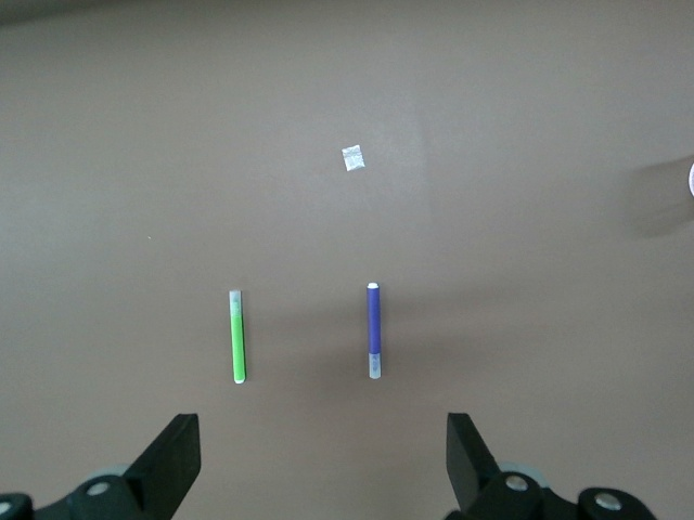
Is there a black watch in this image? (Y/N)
N
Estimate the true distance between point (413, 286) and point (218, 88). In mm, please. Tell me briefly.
About 371 mm, straight-line.
